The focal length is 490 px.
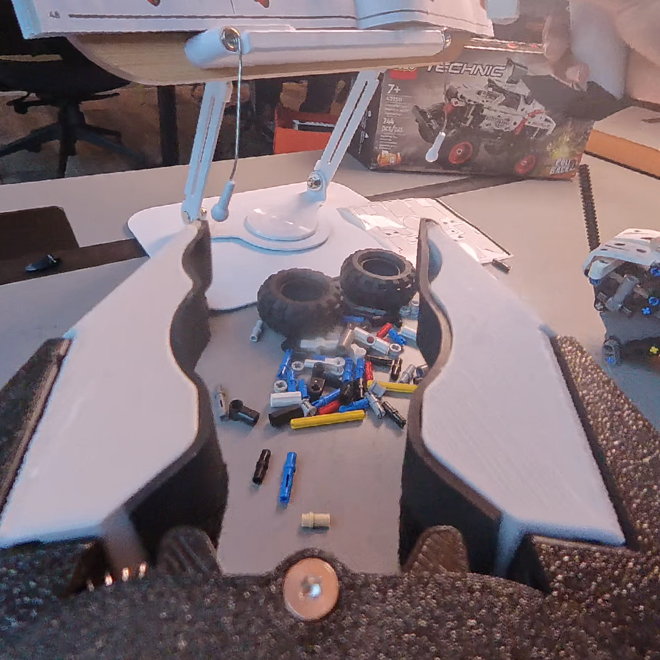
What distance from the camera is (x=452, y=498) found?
73 mm

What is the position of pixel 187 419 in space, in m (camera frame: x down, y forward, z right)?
(0.013, 0.077, -0.022)

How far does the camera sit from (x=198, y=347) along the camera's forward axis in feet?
0.339

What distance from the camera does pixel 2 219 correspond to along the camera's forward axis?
15.54 inches

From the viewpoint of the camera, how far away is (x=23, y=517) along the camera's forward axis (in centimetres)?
6.5

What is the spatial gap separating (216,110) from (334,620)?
1.011ft

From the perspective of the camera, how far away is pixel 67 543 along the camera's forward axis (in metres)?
0.063

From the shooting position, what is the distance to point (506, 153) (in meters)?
0.568

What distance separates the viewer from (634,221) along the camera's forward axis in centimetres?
51.9

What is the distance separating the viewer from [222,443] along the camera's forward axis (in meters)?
0.247

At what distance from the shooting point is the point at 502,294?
0.345ft

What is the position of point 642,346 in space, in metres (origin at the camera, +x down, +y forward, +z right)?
(0.008, 0.322, 0.201)

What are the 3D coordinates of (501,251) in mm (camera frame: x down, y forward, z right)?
(-73, 432, 152)
